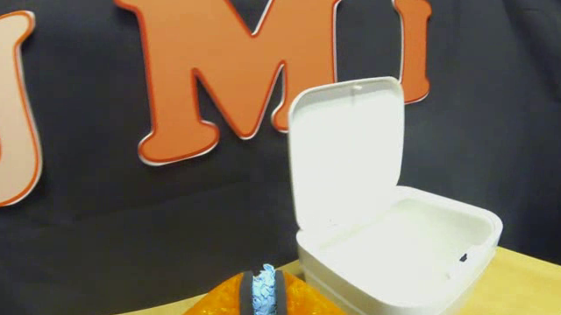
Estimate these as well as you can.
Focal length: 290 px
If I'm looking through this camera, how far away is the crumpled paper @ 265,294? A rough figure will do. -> 11 centimeters
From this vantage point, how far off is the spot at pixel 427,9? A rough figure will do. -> 49 centimeters
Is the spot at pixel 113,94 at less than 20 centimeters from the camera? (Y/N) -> N
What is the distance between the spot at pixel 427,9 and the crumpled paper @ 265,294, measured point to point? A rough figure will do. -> 68 centimeters
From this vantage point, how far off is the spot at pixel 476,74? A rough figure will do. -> 55 centimeters
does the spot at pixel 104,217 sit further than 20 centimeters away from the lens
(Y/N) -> Y
